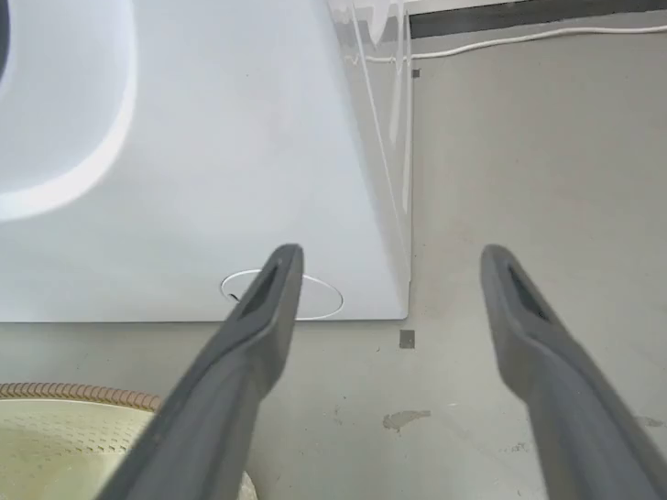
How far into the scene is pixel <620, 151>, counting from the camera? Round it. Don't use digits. fifty-three centimetres
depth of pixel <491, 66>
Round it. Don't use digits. sixty-seven centimetres
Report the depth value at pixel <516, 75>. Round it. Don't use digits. sixty-four centimetres
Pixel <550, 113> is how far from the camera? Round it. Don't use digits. fifty-nine centimetres
